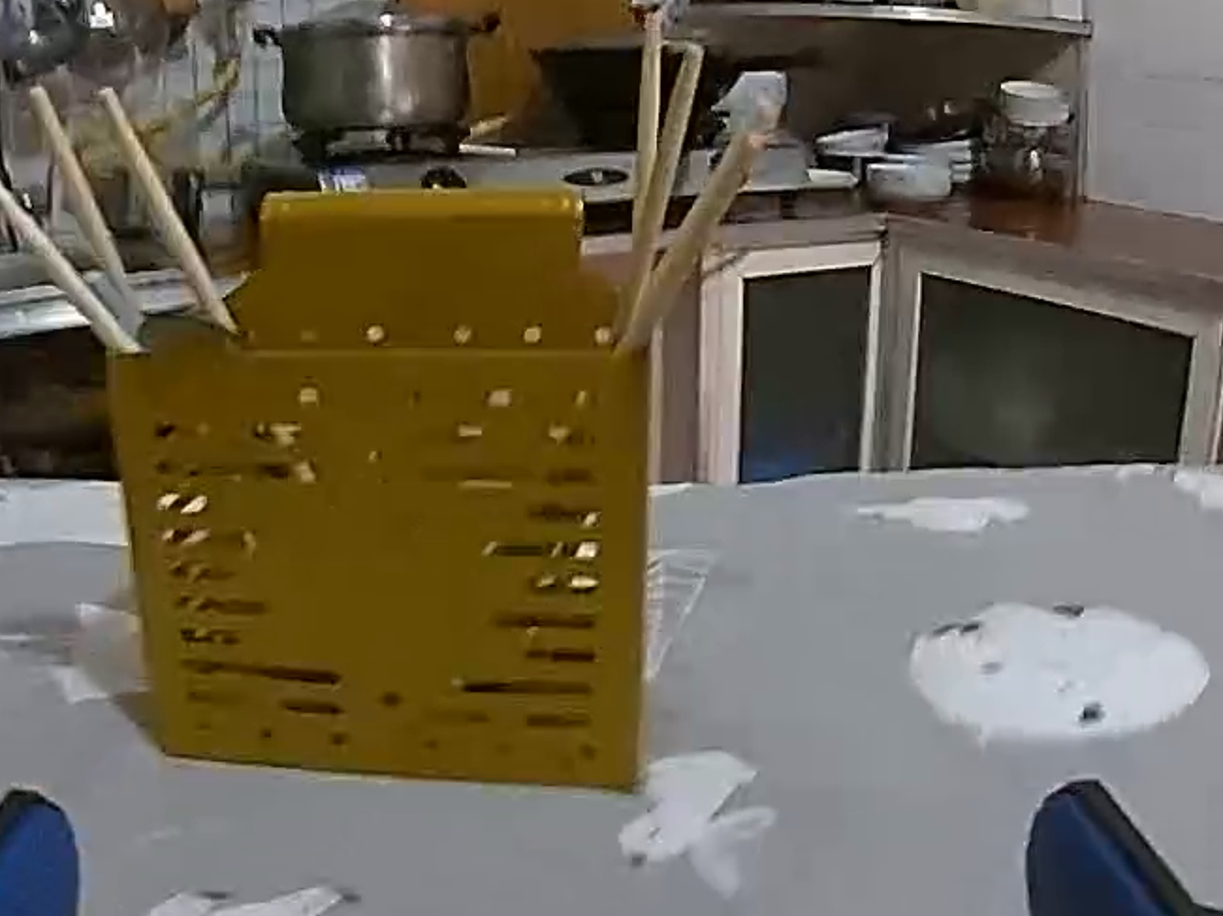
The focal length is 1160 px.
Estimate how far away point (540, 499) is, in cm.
31.0
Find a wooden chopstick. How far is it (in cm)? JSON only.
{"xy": [119, 343], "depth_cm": 31.0}
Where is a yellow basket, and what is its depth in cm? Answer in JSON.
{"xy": [390, 495], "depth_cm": 31.3}
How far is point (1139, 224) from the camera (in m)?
1.57
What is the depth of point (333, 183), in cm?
125.6
